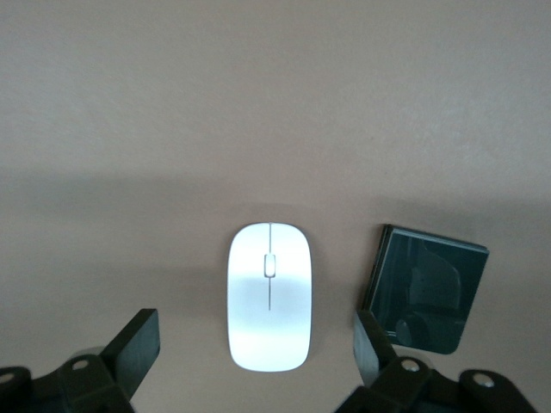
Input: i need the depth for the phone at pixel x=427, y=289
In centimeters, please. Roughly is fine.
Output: Measured from the camera, the phone at pixel x=427, y=289 is 23 centimeters away.
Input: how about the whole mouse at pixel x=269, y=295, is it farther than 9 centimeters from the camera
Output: Yes.
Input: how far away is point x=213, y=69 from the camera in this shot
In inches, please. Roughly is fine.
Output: From where the picture was taken, point x=213, y=69 is about 9 inches away.
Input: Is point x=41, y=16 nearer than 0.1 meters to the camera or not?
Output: No.
